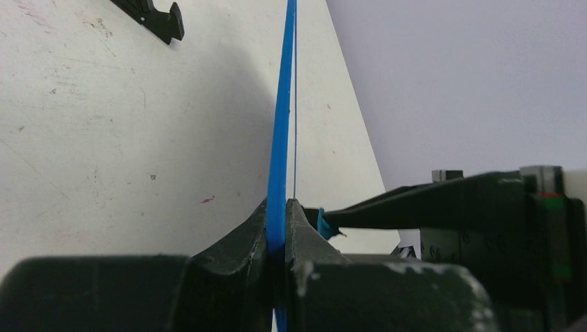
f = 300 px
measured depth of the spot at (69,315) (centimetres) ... 3.0
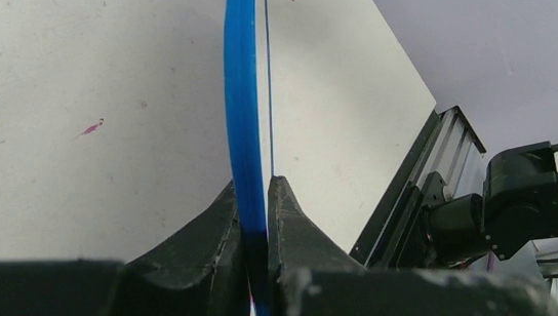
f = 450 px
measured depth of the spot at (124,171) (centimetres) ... 26.7
